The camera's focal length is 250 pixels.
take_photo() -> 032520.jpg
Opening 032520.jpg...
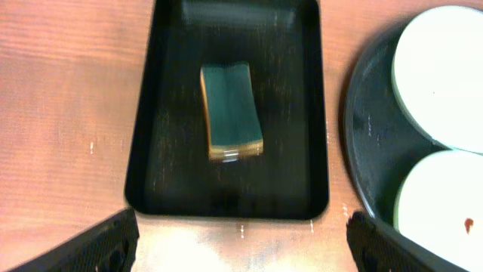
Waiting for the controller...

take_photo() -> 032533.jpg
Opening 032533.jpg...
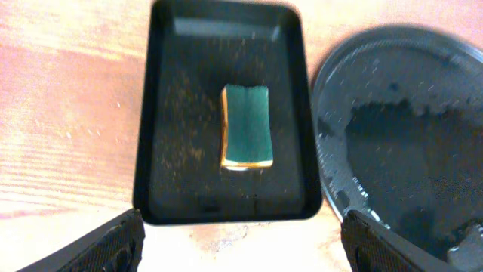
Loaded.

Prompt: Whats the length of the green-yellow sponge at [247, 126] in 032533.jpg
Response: 3.7 inches

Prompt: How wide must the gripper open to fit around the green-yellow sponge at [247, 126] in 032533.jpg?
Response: 2.1 inches

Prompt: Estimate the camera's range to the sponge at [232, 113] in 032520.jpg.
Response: 10.0 inches

